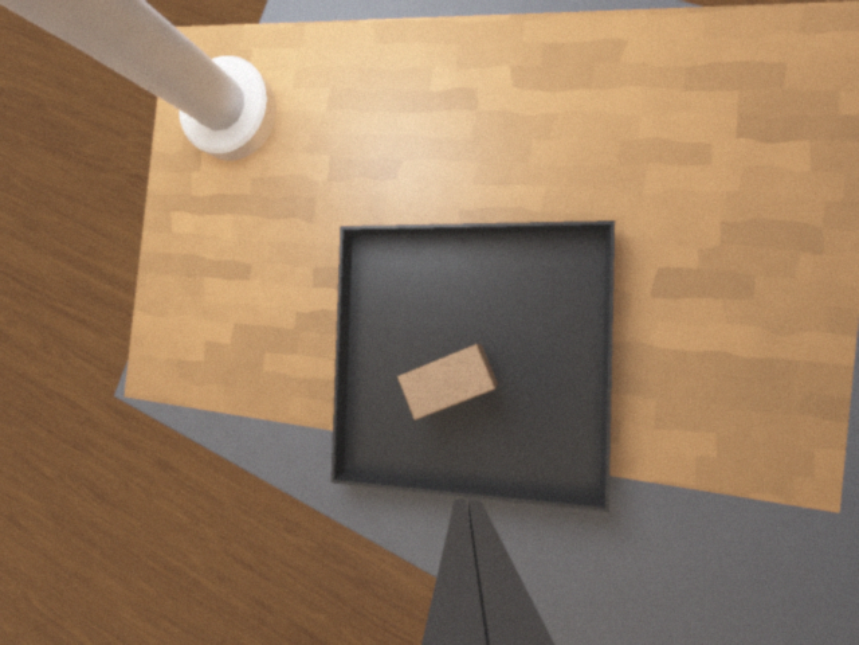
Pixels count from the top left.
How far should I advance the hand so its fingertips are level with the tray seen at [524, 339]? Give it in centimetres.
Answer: About 24.1 cm, forward only.
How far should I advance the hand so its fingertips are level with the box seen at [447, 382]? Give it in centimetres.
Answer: About 20.7 cm, forward only.
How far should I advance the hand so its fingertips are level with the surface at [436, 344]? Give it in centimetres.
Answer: About 25.4 cm, forward only.
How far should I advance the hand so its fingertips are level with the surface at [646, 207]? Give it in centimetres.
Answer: About 25.6 cm, forward only.
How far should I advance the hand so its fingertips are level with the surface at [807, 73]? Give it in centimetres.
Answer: About 26.2 cm, forward only.
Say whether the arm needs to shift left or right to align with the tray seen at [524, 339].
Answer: Confirmed: right.
